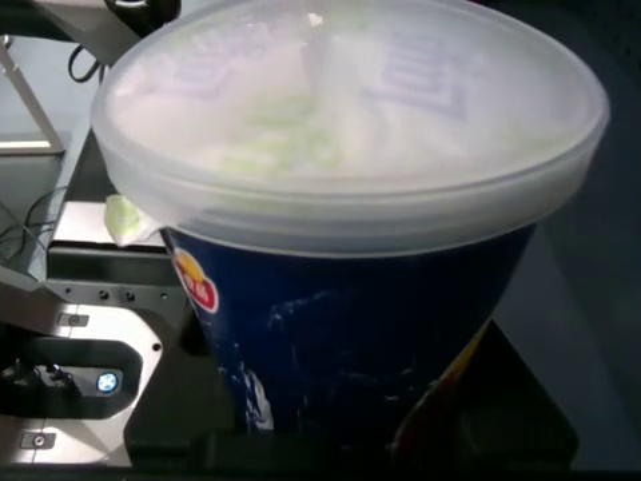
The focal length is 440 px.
I need to know which is nearer the camera, pixel column 11, row 329 or pixel column 44, row 155.
A. pixel column 44, row 155
B. pixel column 11, row 329
B. pixel column 11, row 329
From the viewpoint of this shot, is pixel column 526, row 267 under 67 centimetres away?
A. No
B. Yes
B. Yes
Which of pixel column 601, row 55 and pixel column 613, row 211 is at the greater distance from the camera?
A. pixel column 613, row 211
B. pixel column 601, row 55
B. pixel column 601, row 55
Distance of pixel column 600, row 394 from the lens?
A. 12 centimetres
B. 25 centimetres
B. 25 centimetres
distance from camera to pixel column 537, row 247?
A. 16 centimetres
B. 31 centimetres
C. 8 centimetres
D. 4 centimetres
B. 31 centimetres
Could you tell me how far apart pixel column 613, row 211 and pixel column 601, row 55 really are?
A. 172 centimetres
B. 20 centimetres
C. 40 centimetres
D. 83 centimetres
B. 20 centimetres
Pixel column 526, row 267 from pixel column 537, row 247, distance? No need to be exact.
2 centimetres
